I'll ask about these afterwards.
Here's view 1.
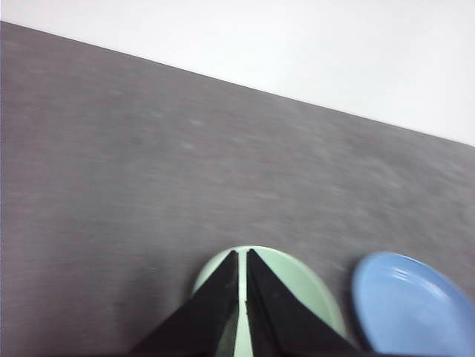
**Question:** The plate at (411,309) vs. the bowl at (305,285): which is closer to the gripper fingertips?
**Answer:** the bowl

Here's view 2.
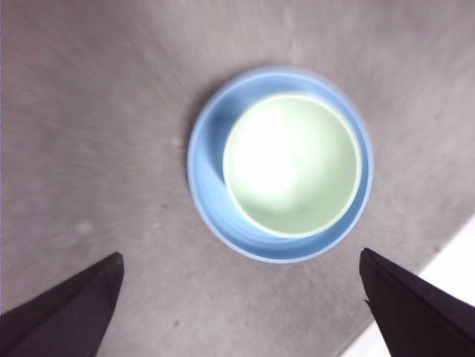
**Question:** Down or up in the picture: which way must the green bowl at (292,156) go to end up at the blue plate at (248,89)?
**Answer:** up

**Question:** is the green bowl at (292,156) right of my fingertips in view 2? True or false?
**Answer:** true

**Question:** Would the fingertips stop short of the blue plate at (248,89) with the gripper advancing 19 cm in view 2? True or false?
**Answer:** true

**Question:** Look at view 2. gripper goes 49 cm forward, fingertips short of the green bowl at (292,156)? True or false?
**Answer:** false

